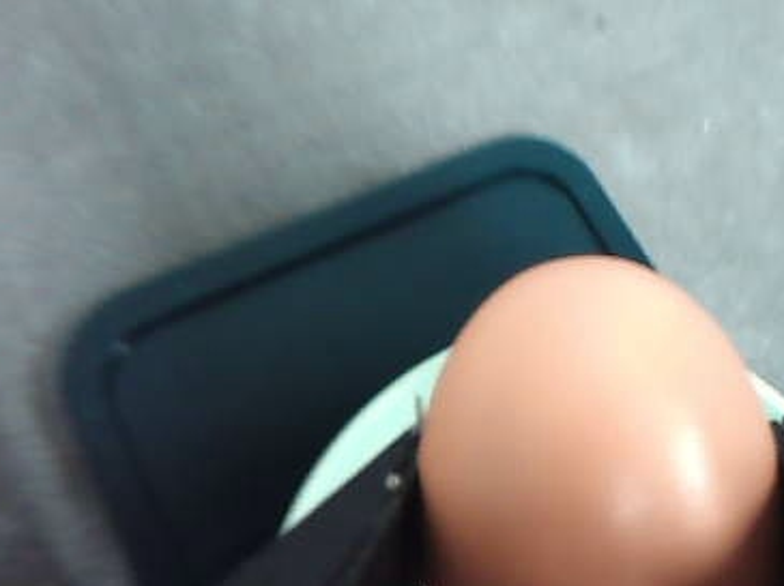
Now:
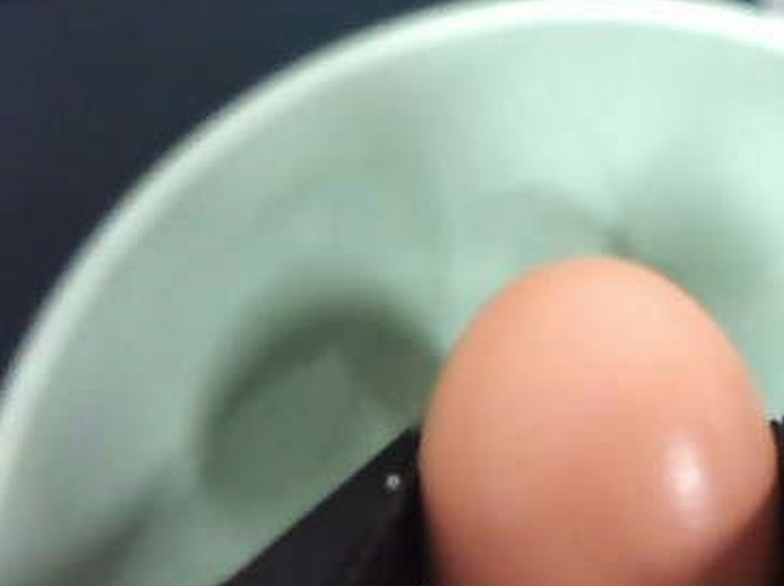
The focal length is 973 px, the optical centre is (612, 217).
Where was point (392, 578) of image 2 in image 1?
on the gripper
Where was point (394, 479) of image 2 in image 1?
on the gripper
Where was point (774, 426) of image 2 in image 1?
on the gripper
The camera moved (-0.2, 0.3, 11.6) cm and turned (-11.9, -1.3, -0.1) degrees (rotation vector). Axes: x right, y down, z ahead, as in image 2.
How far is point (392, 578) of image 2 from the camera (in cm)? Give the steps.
Same point in image 1: it moves with the camera, so can't triangulate
Depth ≈ 10.0 cm
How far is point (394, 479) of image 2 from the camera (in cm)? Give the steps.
Same point in image 1: it moves with the camera, so can't triangulate
Depth ≈ 10.8 cm
